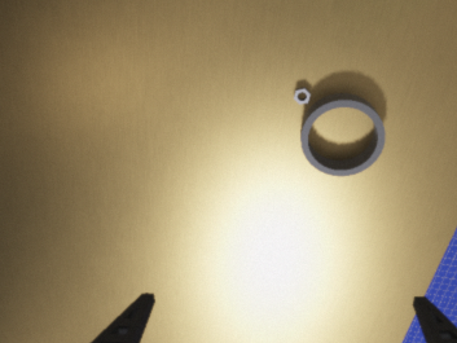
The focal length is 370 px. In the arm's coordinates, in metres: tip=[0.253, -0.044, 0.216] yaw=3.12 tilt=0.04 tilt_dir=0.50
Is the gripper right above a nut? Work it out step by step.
Nut: pixel (302, 100)
Going straight down, the gripper lands at: (294, 87)
Gap right in the picture ≈ 0.008 m
Gap up in the picture ≈ -0.013 m
Picture right, in the arm's axes = (cos(yaw), sin(yaw)) = (cos(3.12), sin(3.12)) = (-1.000, 0.022)
Picture up, in the arm's axes = (-sin(yaw), cos(yaw)) = (-0.022, -1.000)
Move = gap right * picture right + gap up * picture up = 0.008 * (-1.000, 0.022) + (-0.013) * (-0.022, -1.000) = (-0.008, 0.013) m
New position = tip + move = (0.253, -0.044) + (-0.008, 0.013) = (0.245, -0.031) m
Length of the move = sqrt((-0.008)^2 + 0.013^2) = 0.015 m
Lined up (within 0.02 m)? 0.015 < 0.02, so yes
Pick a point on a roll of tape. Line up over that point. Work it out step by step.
Roll of tape: pixel (347, 163)
Going straight down, the gripper lands at: (294, 87)
Gap right in the picture ≈ 0.064 m
Gap up in the picture ≈ -0.089 m
Picture right, in the arm's axes = (cos(yaw), sin(yaw)) = (cos(3.12), sin(3.12)) = (-1.000, 0.022)
Picture up, in the arm's axes = (-sin(yaw), cos(yaw)) = (-0.022, -1.000)
Move = gap right * picture right + gap up * picture up = 0.064 * (-1.000, 0.022) + (-0.089) * (-0.022, -1.000) = (-0.062, 0.090) m
New position = tip + move = (0.253, -0.044) + (-0.062, 0.090) = (0.191, 0.046) m
Length of the move = sqrt((-0.062)^2 + 0.090^2) = 0.109 m
Lined up before moving (within 0.02 m)? 0.109 >= 0.02, so no
